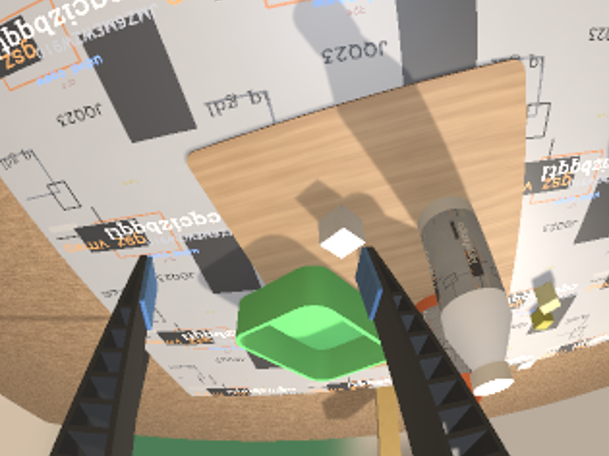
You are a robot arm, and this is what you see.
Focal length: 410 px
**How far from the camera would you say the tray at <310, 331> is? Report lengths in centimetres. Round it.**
50 cm

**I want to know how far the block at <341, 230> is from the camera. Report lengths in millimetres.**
334 mm

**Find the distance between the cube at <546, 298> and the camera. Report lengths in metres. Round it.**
0.45 m

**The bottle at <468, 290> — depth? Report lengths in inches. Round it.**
11 in

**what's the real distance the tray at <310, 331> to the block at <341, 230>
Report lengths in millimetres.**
212 mm

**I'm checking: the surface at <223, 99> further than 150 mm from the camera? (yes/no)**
yes

